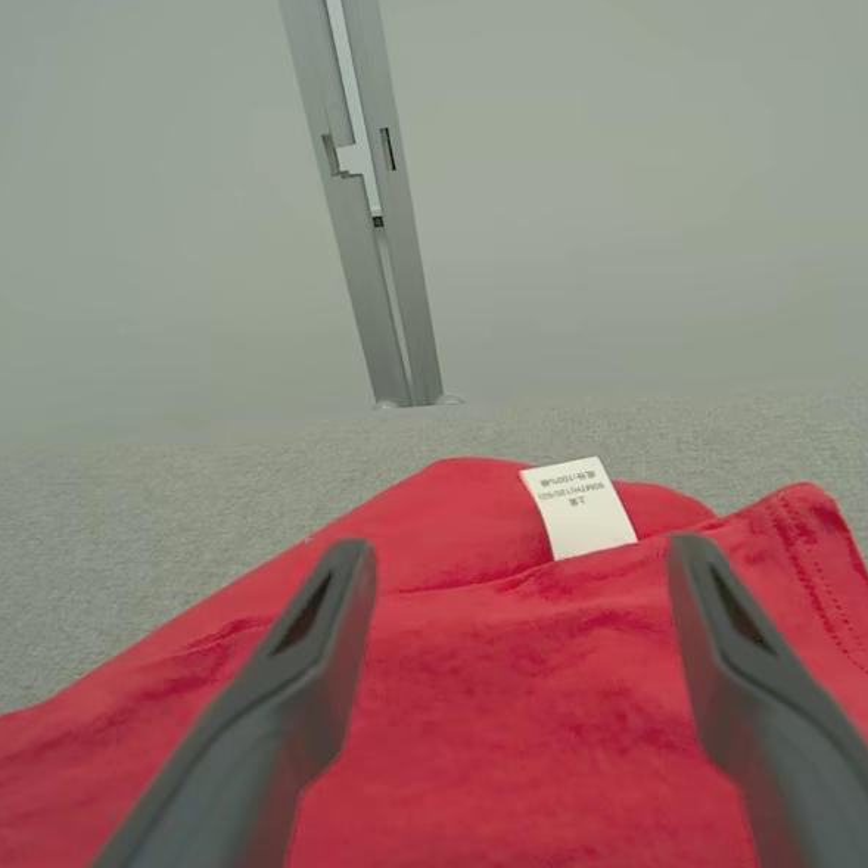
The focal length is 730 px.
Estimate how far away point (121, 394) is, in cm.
82.3
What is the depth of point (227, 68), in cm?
63.8
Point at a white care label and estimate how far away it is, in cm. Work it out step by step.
Pixel: (575, 497)
Edges: (544, 520), (614, 491)
Size in pixels = √((614 - 544)² + (520 - 491)²) = 76 px
Actual size ≈ 2.4 cm
Depth = focal length · actual size / size in pixels = 730 · 2.4 / 76 = 23.1 cm
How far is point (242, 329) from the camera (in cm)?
76.9
